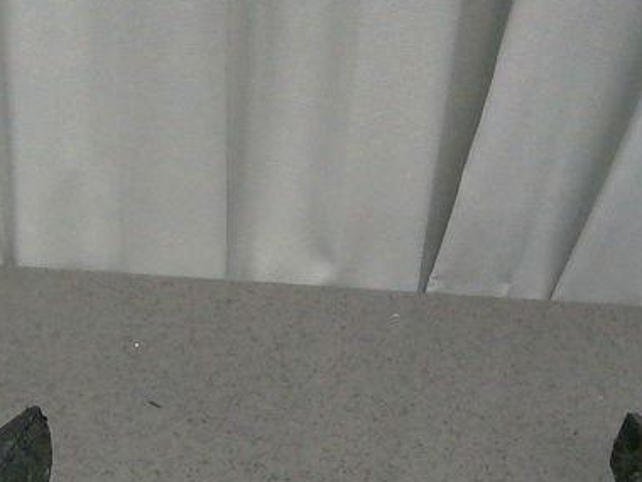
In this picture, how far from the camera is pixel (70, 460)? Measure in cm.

43.9 centimeters

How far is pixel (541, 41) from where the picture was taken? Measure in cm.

56.2 centimeters

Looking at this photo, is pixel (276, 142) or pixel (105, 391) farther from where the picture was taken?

Pixel (276, 142)

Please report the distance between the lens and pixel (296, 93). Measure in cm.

58.7 centimeters

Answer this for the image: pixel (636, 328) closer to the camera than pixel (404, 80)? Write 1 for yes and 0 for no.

0

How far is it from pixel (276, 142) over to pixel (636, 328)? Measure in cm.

38.5 centimeters

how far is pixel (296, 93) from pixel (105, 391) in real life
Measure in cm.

29.3 centimeters

